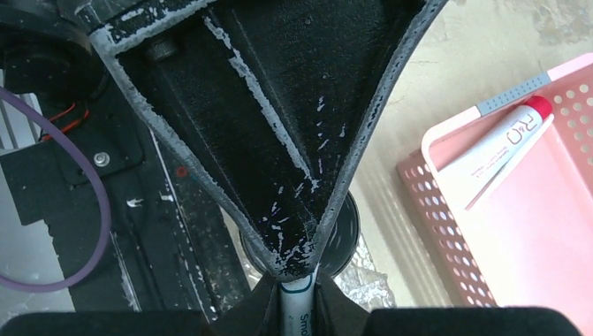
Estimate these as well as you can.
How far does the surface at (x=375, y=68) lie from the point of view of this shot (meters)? 0.09 meters
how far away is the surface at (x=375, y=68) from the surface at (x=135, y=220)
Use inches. 13 inches
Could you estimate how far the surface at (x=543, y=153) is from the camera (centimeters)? 41 centimeters
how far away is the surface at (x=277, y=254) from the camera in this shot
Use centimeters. 10 centimeters
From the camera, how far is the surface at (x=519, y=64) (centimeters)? 43 centimeters
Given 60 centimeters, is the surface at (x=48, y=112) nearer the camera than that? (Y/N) Y
